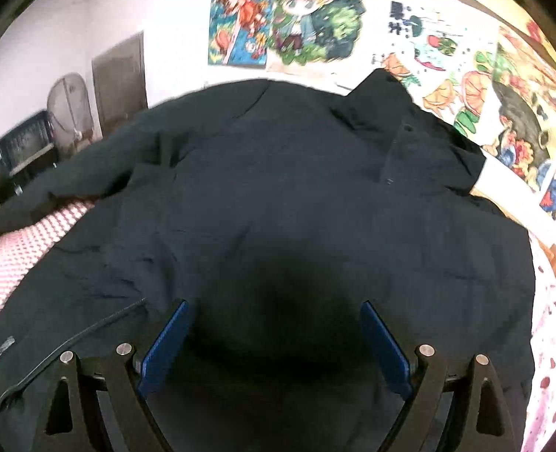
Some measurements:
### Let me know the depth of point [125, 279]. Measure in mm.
about 140 mm

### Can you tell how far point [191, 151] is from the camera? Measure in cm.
about 21.9 cm

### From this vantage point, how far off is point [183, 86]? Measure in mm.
about 704 mm

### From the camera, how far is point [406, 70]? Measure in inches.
about 14.4 in

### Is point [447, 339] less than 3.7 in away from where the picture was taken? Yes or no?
no

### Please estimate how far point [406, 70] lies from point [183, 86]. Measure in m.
about 0.757 m

